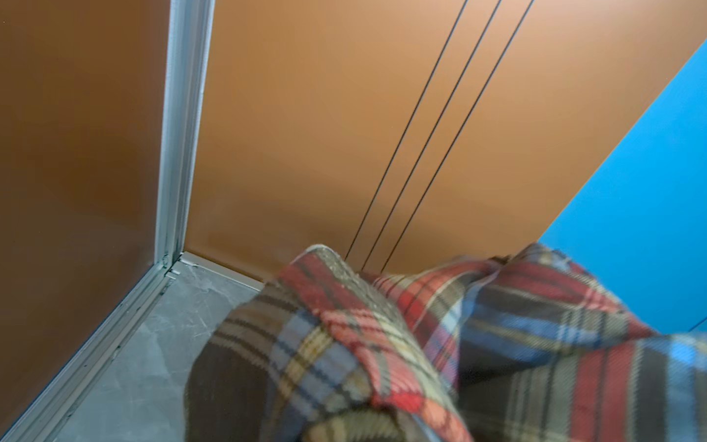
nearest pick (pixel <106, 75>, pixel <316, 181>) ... Pixel <106, 75>.
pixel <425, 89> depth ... 46.7 cm.
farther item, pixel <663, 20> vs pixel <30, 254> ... Pixel <663, 20>.
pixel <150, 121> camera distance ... 45.7 cm.
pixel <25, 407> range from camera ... 42.1 cm.
